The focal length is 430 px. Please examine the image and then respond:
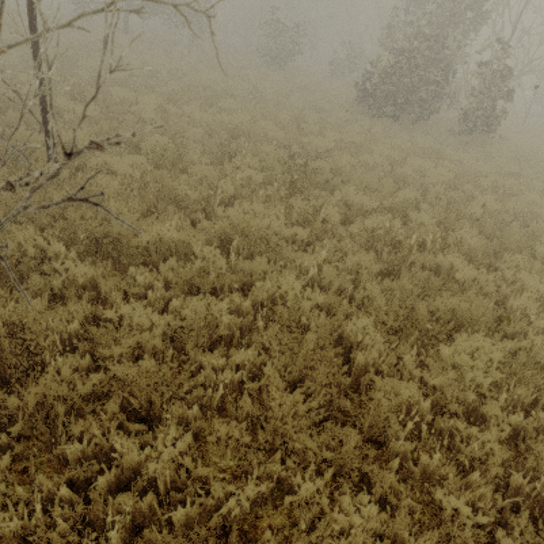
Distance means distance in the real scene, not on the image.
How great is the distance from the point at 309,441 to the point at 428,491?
4.08ft

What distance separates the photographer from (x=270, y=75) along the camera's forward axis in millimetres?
23960

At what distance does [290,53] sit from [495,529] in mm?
27393

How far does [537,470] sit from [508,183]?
32.1 feet

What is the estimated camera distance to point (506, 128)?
21178 mm

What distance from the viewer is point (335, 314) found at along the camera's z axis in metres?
5.67

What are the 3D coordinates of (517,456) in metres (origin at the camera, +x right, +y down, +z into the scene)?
(2.33, 1.75, 3.84)

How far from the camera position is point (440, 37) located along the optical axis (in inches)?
629

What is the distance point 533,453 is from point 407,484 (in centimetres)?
123

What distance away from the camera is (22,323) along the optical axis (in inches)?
182

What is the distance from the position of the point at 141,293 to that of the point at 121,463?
2449 mm

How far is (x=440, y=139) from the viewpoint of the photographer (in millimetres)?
16345

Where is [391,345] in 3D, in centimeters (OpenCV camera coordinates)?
(145, 89, 509)

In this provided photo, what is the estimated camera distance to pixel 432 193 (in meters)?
9.90

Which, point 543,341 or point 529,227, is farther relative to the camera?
point 529,227

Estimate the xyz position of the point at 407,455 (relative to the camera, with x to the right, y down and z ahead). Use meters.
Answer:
(1.27, 1.71, 3.89)

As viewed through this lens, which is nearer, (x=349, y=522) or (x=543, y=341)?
(x=349, y=522)

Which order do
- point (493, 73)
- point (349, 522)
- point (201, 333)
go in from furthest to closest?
point (493, 73) > point (201, 333) > point (349, 522)

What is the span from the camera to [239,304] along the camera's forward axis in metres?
5.37

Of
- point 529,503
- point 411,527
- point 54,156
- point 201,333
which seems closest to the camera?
point 411,527

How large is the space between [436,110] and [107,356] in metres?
20.3

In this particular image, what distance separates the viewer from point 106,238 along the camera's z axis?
261 inches

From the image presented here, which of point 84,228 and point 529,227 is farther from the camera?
point 529,227
